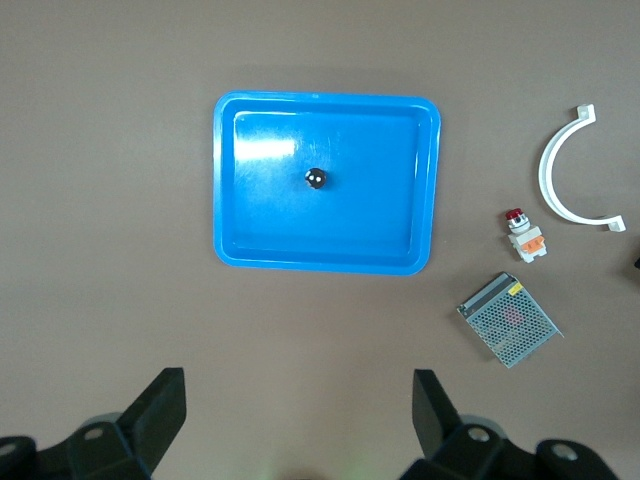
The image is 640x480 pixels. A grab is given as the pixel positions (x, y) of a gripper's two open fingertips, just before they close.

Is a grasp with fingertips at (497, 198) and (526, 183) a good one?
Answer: No

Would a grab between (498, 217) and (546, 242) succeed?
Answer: Yes

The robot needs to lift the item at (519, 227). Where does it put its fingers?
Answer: [[503, 242], [538, 223]]

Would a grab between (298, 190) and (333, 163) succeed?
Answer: Yes

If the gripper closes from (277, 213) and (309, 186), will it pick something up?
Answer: No

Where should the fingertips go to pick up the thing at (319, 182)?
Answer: [[316, 195], [317, 161]]

